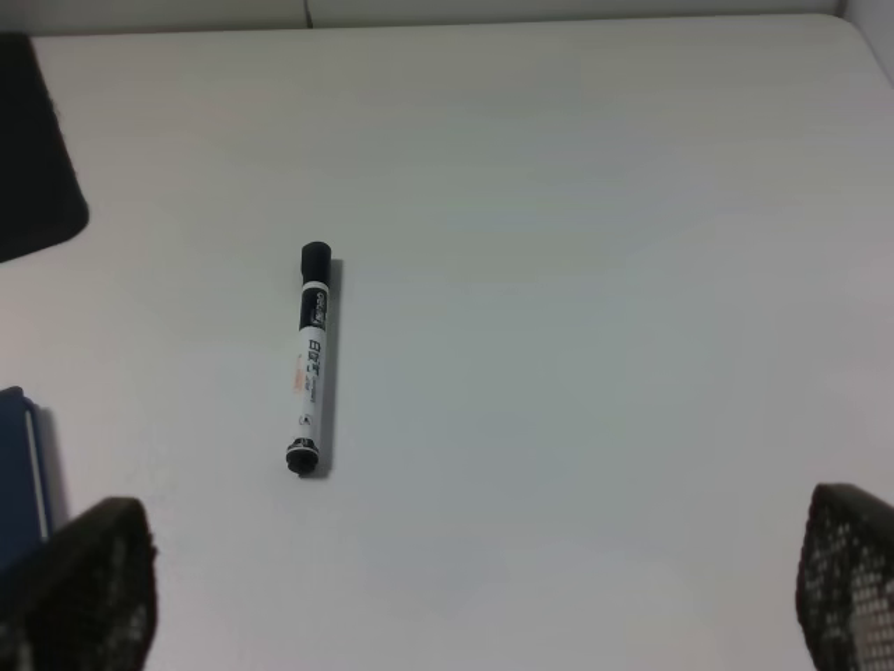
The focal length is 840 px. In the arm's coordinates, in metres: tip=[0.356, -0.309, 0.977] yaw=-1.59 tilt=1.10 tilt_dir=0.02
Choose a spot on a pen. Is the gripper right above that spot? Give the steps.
Pen: at (312, 359)
Spot straight below the gripper: below the image
Offset right in the image ≈ -0.090 m
Offset up in the image ≈ 0.217 m
Image right, in the arm's axes = (cos(yaw), sin(yaw)) = (cos(-1.59), sin(-1.59)) = (-0.019, -1.000)
Image up, in the arm's axes = (-sin(yaw), cos(yaw)) = (1.000, -0.019)
Move = offset right × image right + offset up × image up = -0.090 × (-0.019, -1.000) + 0.217 × (1.000, -0.019) = (0.219, 0.086) m
New position = tip + move = (0.356, -0.309) + (0.219, 0.086) = (0.575, -0.223) m
Distance to move = √(0.219² + 0.086²) = 0.235 m
Lined up (within 0.02 m)? 0.235 ≥ 0.02, so no
